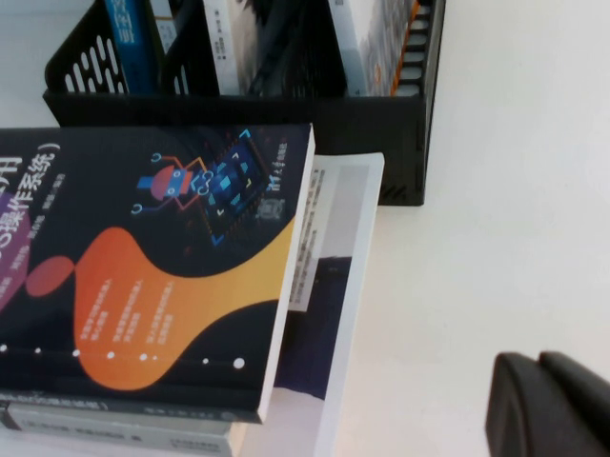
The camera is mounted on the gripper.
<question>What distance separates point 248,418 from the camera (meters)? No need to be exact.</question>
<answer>About 0.23 m</answer>
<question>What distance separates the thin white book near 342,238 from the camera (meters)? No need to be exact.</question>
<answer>About 0.32 m</answer>
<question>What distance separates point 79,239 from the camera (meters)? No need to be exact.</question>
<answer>About 0.30 m</answer>
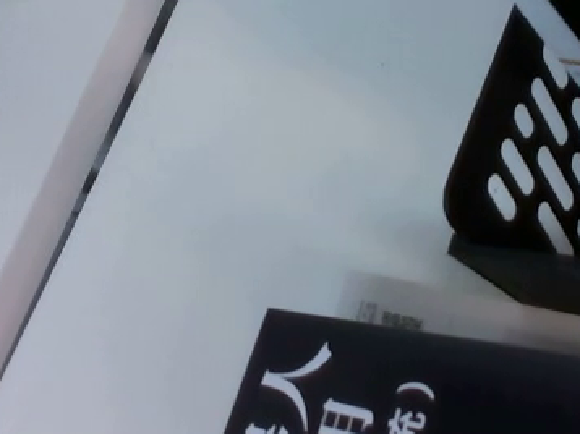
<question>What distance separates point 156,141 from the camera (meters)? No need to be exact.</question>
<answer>About 0.64 m</answer>
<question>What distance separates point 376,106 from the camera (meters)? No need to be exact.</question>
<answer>About 0.50 m</answer>
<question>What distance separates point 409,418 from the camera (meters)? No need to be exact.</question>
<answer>About 0.29 m</answer>
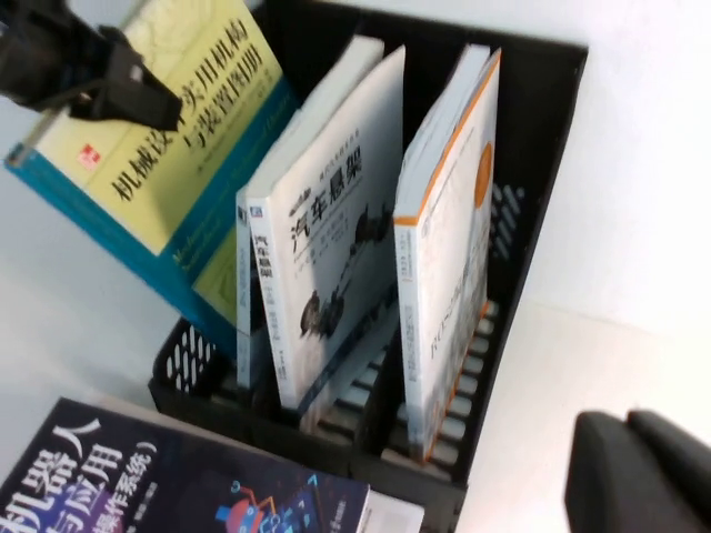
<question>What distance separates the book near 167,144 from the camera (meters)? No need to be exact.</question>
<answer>About 0.43 m</answer>
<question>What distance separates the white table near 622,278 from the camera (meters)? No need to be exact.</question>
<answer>About 0.61 m</answer>
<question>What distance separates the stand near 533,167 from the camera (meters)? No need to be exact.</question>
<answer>About 0.54 m</answer>
